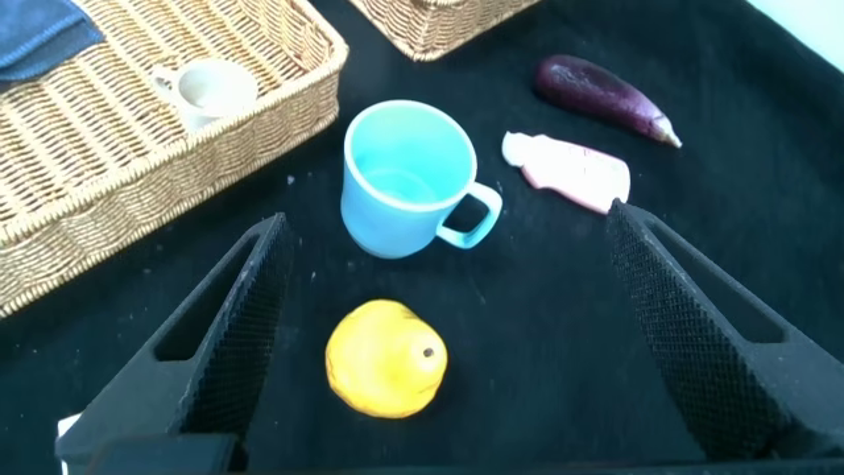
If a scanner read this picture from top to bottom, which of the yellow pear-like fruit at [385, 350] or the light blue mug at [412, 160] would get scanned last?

the yellow pear-like fruit

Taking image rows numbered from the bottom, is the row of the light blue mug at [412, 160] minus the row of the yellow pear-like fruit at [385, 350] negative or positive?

positive

